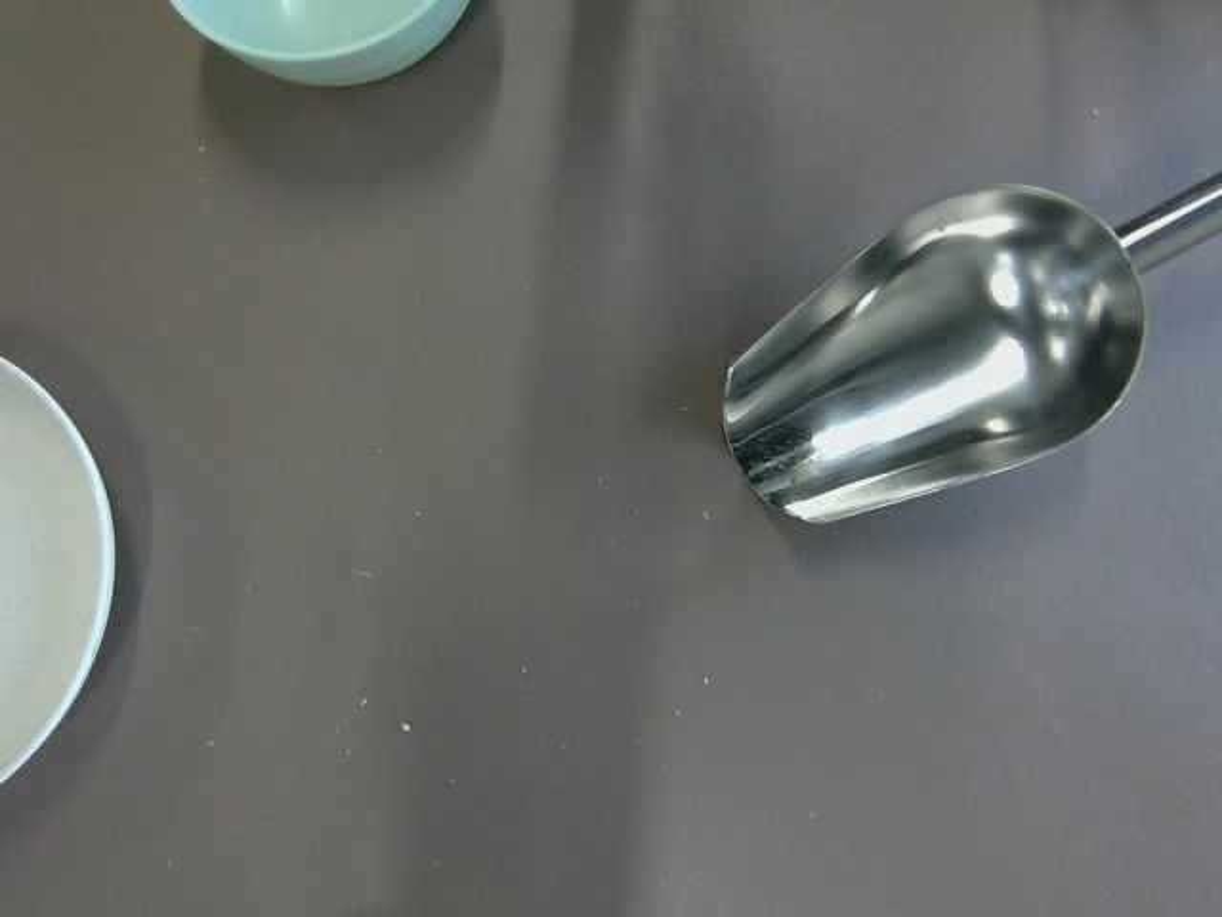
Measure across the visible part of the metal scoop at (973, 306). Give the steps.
True size ≈ 9.3 cm
Opposite edges: (939, 203), (1024, 461)
Apparent size = √((1024 - 939)² + (461 - 203)²) = 272 px
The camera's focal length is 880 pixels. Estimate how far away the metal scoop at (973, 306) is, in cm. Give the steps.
Distance from the camera = focal length × true size / apparent size = 880 × 9.3 / 272 = 30.1 cm
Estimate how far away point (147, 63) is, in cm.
39.0
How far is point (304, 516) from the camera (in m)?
0.36
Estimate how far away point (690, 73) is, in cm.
36.6
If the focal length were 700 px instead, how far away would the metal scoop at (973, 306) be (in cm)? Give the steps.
Distance from the camera = focal length × true size / apparent size = 700 × 9.3 / 272 = 23.9 cm
